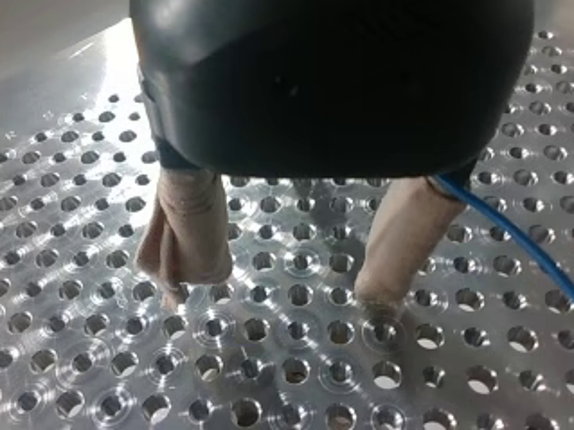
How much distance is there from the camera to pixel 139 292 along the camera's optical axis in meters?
0.20

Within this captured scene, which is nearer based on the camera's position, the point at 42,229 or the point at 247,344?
the point at 247,344

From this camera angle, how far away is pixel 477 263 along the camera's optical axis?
194mm

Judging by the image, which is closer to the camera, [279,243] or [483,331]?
[483,331]

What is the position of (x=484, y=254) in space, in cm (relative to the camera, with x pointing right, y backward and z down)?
(7.0, -19.6, 1.4)

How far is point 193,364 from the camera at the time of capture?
6.95 inches

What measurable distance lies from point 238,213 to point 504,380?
0.11 metres

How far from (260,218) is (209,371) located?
0.215ft

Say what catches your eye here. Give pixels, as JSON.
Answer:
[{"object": "cable", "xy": [549, 267]}]

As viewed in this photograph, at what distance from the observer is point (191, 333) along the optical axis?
0.18m

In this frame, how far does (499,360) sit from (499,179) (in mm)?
79

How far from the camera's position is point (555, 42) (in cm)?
27.5

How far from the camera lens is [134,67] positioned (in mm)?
291

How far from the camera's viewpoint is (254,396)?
0.17m

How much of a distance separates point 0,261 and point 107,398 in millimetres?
79

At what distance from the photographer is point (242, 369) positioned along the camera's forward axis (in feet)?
0.57

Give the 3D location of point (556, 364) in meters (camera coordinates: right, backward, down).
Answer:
(0.082, -0.168, 0.045)

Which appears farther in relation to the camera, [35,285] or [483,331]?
[35,285]
